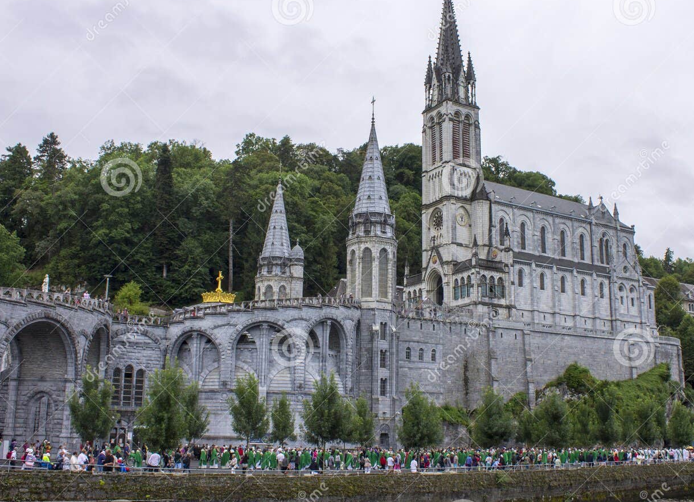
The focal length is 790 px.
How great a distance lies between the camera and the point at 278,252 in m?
62.9

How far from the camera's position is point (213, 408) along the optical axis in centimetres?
4382

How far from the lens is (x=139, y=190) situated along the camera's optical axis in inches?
2662

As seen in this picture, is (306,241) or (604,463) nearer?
(604,463)

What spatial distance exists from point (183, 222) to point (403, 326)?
84.3ft

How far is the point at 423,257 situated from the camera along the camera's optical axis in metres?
75.3

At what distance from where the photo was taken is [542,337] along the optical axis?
207 feet

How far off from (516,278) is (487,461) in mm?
37352

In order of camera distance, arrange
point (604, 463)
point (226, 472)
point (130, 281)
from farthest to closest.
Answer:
point (130, 281) → point (604, 463) → point (226, 472)

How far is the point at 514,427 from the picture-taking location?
42799 mm

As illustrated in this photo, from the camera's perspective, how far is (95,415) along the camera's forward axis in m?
31.5

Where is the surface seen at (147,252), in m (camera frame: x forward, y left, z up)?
(65.66, 16.34, -0.13)

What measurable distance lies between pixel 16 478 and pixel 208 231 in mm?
49447

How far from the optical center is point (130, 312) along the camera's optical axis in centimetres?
5568

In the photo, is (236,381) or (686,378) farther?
(686,378)

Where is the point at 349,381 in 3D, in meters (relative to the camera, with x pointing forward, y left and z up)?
(46.44, -0.17, -7.65)

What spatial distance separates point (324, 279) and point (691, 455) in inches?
1394

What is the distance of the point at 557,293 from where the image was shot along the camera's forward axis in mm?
72704

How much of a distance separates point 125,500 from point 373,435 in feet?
53.1

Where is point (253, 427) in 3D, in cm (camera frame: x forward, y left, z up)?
(3424, 403, -764)

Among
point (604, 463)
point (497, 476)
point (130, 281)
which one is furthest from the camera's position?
point (130, 281)

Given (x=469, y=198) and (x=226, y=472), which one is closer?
(x=226, y=472)

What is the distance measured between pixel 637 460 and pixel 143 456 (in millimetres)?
27634
